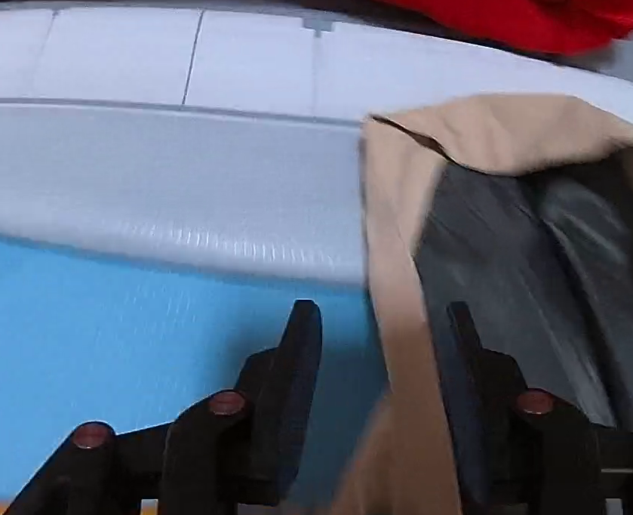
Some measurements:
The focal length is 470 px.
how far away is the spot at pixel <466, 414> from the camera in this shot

It's roughly 8.2 centimeters from the lens.

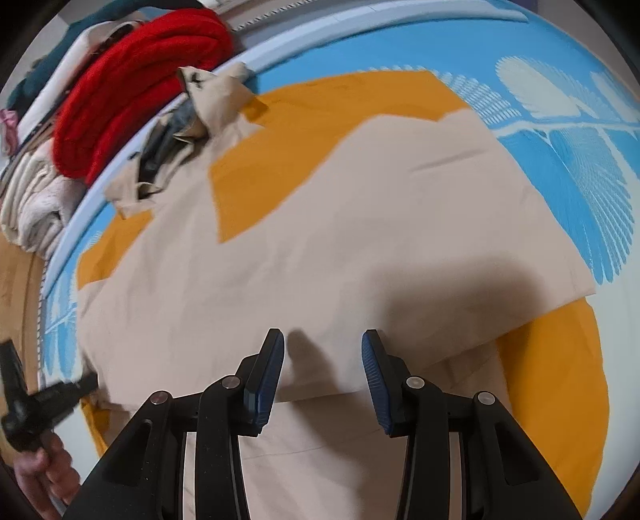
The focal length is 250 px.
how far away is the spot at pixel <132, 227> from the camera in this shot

It's roughly 21.2 centimeters from the lens.

